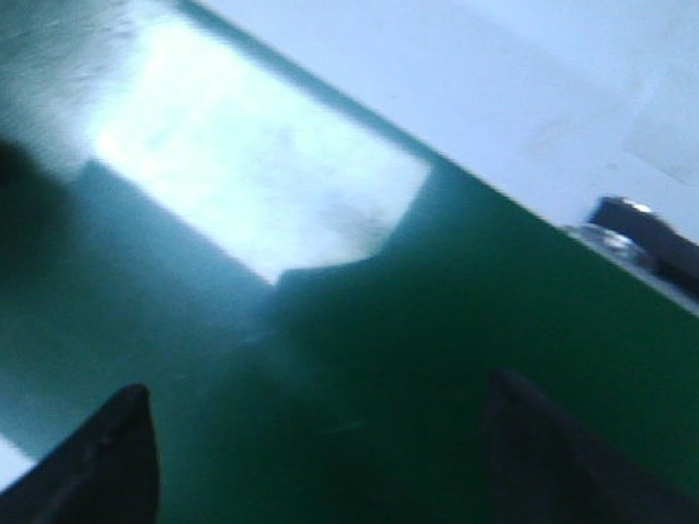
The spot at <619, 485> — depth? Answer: Roughly 8.1 cm
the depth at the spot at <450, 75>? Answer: Roughly 27.9 cm
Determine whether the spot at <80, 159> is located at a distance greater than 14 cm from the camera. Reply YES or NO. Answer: YES
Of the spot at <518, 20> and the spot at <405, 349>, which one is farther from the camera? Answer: The spot at <518, 20>
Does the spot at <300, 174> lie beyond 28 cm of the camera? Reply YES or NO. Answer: NO
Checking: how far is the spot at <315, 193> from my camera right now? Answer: Roughly 20.7 cm
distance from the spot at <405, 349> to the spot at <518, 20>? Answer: Roughly 15.4 cm
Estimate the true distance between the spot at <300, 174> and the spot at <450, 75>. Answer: Roughly 10.3 cm
